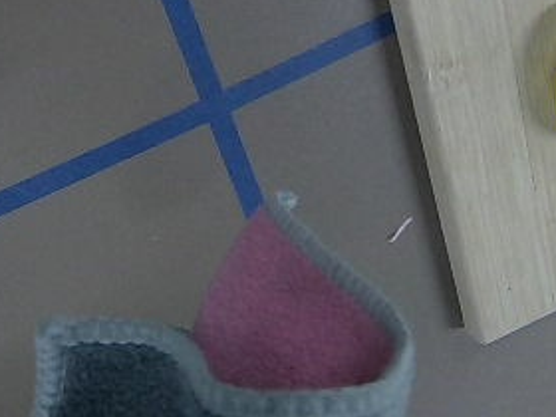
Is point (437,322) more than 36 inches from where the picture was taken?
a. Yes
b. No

b

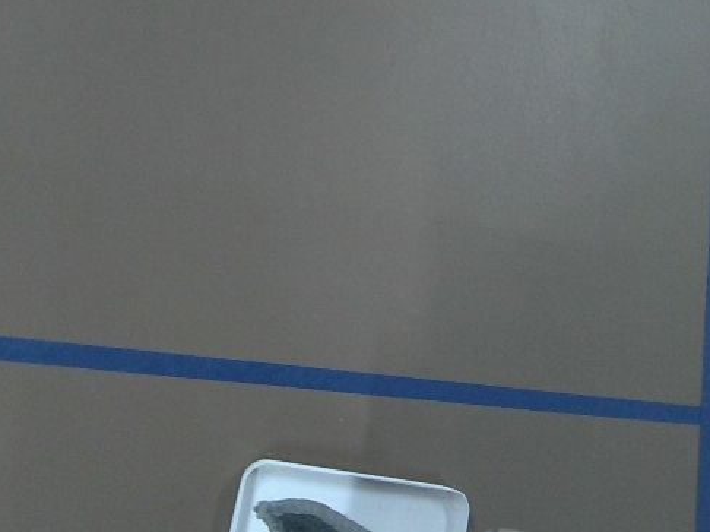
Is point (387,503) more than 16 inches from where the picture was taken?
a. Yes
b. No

b

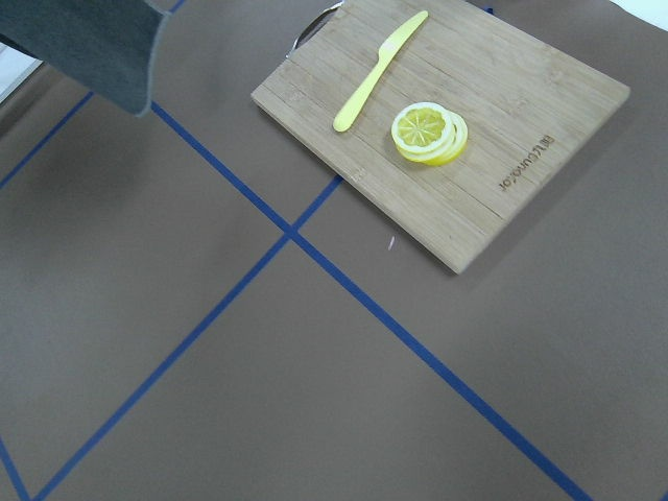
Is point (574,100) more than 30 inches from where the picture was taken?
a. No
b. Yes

a

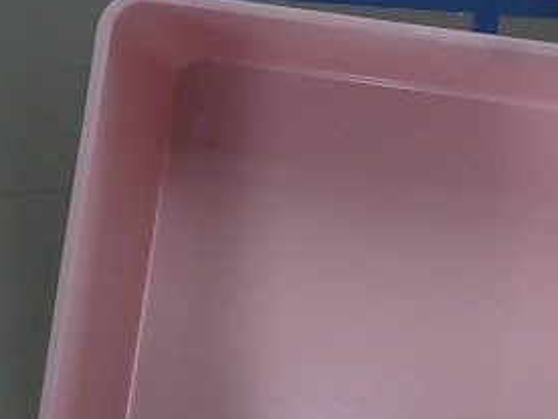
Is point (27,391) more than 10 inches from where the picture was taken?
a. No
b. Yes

b

